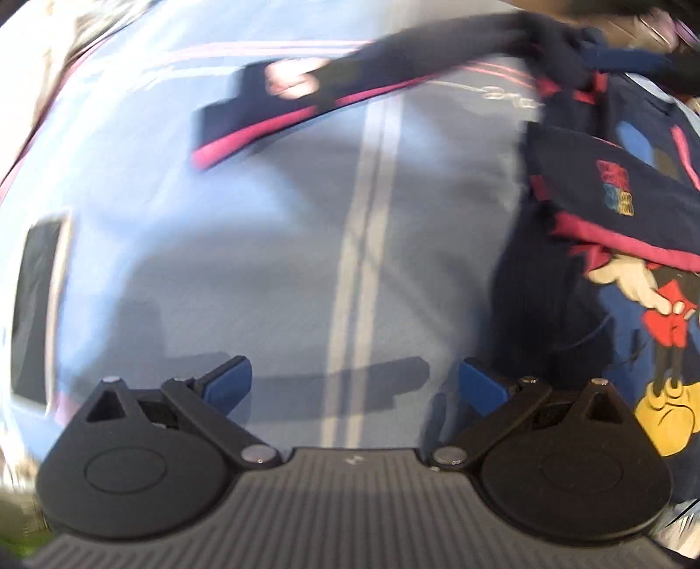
Judging by eye, the surface at 430,261 is 195 mm from the camera.
From where the picture was taken, the surface at 309,68 is about 214 mm away.
Between the light blue striped sheet at 306,245 and the small navy shirt at 613,245, the distance is 223 mm.
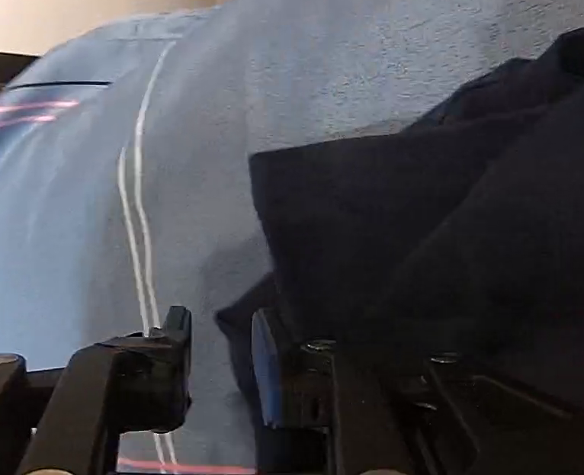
Judging by eye, the surface at 421,155 is 164 mm from the camera.
From where the picture was taken, the surface at 413,382 is about 91 mm away.
Between the surface at 293,396 and the surface at 387,214, the distance is 88 mm.
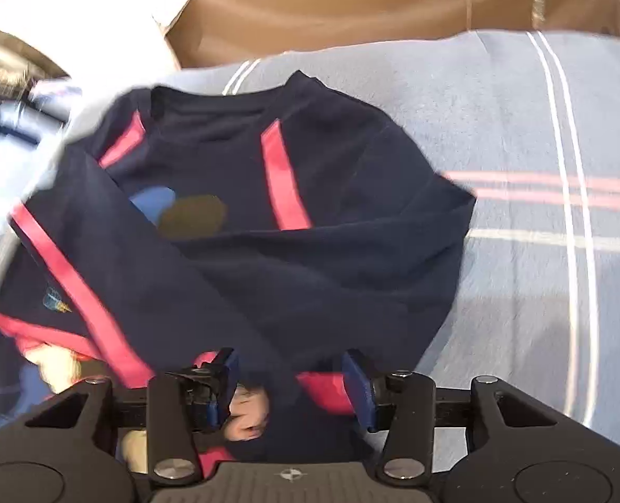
Judging by eye, the light blue striped blanket at 553,286 is 201 mm from the camera.
From where the picture was taken, the surface at 314,138 is about 301 mm away.
Between the surface at 293,254 and the surface at 277,219, the distance is 32 mm.
